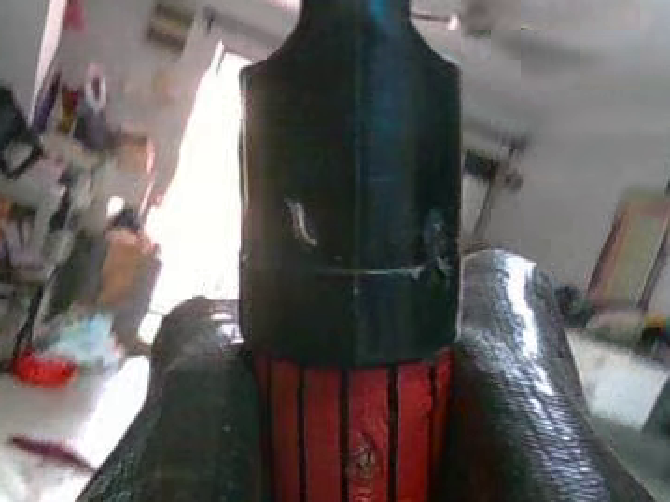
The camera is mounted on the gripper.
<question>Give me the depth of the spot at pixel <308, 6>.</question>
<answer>6.9 cm</answer>
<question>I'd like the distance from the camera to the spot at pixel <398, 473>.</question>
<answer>7.3 cm</answer>
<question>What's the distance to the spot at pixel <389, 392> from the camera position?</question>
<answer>7.1 cm</answer>
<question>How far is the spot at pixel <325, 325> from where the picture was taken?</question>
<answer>6.9 cm</answer>
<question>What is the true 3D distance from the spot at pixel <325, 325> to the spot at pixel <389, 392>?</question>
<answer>0.9 cm</answer>
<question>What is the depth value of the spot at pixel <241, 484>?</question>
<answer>6.2 cm</answer>
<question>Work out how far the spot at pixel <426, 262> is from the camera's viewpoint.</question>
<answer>7.0 cm</answer>
